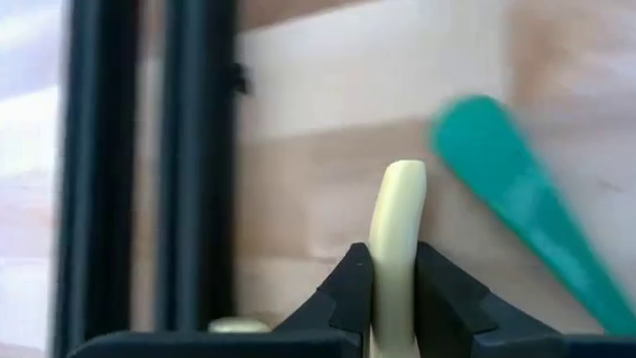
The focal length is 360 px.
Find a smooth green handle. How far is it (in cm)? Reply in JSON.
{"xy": [478, 145], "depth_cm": 10.2}
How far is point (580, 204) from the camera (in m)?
0.095
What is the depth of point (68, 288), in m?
0.141
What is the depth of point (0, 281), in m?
0.169
